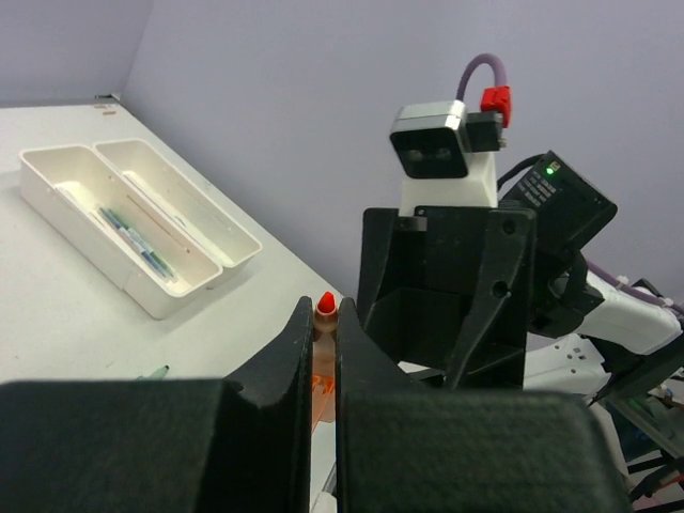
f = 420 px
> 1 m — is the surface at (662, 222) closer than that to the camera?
yep
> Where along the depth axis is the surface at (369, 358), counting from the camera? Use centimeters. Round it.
9 cm
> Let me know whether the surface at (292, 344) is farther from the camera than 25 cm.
nope
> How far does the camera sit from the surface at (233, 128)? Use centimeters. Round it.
79 cm
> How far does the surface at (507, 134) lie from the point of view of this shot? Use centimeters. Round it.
64 cm
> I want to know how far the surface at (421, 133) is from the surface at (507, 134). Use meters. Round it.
0.47 m
